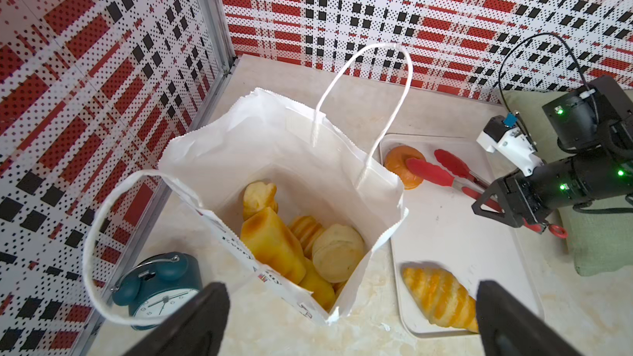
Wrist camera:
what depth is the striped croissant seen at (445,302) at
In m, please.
roughly 0.407 m
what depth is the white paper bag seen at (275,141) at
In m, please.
roughly 0.352 m
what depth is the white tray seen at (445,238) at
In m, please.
roughly 0.515 m
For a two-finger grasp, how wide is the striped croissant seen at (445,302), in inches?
roughly 3.0 in
